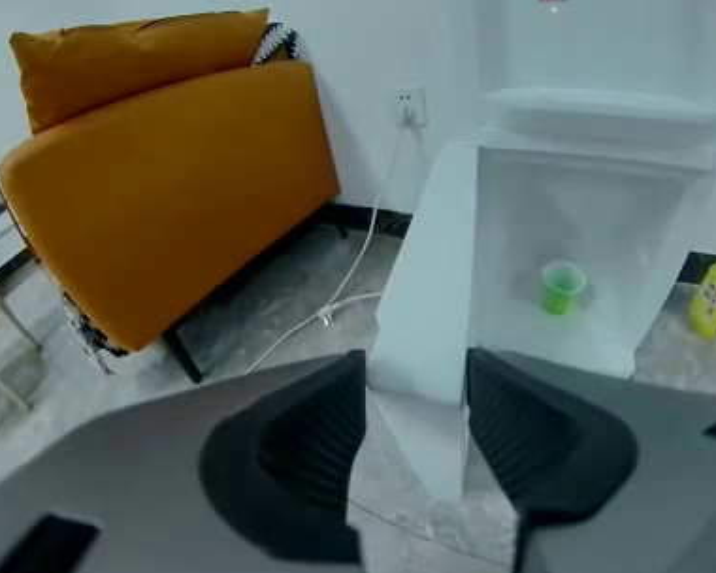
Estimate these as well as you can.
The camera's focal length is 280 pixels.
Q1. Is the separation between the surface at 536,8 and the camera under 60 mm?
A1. no

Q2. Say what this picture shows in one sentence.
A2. A two-fingered gripper is in front of a white appliance with a small green cup in its recess, with an orange sofa to the left.

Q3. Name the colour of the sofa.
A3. The sofa is orange.

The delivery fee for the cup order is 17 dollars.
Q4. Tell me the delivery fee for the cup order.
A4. The delivery fee is 17 dollars.

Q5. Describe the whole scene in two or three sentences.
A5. Dark gripper fingers reach into an indoor room with white walls and a grey floor. An orange sofa with a cushion on top stands on the left, and a white appliance holding a small green cup stands on the right. A white cable runs across the floor between them, near a wall socket with a plug in it.

